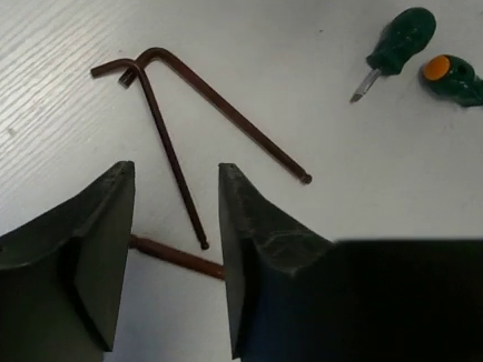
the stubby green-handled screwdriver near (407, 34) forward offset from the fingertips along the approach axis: 0.20 m
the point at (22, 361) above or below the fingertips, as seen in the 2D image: below
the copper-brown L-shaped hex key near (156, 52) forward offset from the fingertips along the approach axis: 0.15 m
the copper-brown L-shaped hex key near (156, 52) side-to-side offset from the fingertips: 0.02 m left
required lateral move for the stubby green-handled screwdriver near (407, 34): right
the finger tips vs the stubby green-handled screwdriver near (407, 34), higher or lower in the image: lower
